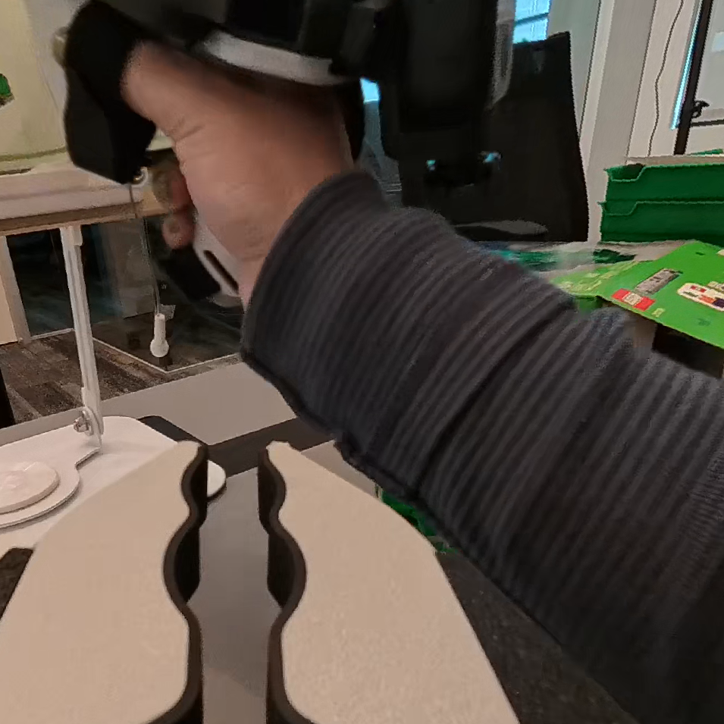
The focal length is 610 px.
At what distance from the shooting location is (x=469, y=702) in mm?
69

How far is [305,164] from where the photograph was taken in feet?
0.648

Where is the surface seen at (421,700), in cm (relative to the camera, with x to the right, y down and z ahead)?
(0.7, 4.0, 6.8)

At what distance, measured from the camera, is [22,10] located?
0.957 feet

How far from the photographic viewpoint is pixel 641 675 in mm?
140

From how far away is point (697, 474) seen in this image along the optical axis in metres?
0.142

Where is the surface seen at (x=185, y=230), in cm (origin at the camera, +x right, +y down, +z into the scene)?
(-6.8, -4.7, 23.4)

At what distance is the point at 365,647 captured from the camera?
75 mm

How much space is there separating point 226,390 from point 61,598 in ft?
1.434

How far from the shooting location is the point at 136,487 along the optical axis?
0.101 meters

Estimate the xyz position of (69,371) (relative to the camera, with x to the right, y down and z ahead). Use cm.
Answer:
(-144.8, 4.4, 283.1)

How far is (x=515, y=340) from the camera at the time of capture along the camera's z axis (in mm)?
166

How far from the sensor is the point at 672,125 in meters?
4.353
